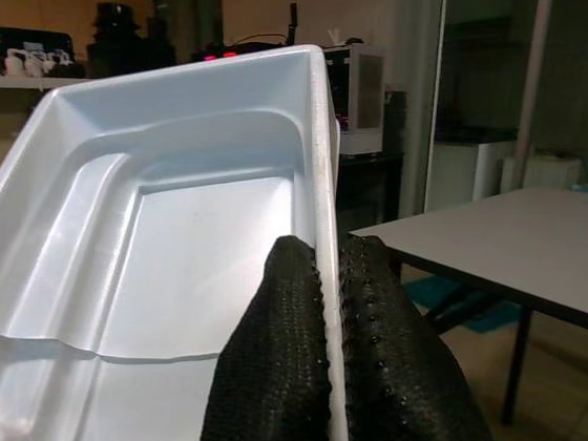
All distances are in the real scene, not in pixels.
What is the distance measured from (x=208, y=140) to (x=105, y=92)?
36 mm

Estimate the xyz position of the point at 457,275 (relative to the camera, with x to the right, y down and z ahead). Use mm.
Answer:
(229, 78, 597)

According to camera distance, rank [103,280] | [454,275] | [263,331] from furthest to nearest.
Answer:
[454,275] → [103,280] → [263,331]

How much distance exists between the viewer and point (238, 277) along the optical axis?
0.413ft

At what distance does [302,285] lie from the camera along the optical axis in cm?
7.3

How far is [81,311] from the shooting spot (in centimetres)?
12.5

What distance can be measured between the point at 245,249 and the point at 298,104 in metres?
0.05

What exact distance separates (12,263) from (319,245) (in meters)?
0.10

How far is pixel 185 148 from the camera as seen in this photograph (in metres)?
0.15

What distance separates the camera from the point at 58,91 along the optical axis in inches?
5.75

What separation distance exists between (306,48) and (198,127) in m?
0.04

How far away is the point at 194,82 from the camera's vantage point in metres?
0.13

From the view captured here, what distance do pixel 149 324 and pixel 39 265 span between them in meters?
0.04

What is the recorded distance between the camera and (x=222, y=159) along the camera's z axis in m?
0.15

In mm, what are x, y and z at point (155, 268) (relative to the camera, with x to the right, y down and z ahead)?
(-44, 15, 135)

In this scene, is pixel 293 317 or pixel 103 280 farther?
pixel 103 280

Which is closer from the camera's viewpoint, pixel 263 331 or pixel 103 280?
pixel 263 331

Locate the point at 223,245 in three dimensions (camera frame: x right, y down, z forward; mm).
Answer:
(-22, 8, 135)

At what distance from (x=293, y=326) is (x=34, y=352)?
0.304 ft

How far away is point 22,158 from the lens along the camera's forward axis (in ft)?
0.44

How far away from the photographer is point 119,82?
137 millimetres

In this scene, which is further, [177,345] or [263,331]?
[177,345]

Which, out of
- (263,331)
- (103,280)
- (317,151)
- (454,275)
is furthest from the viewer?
(454,275)
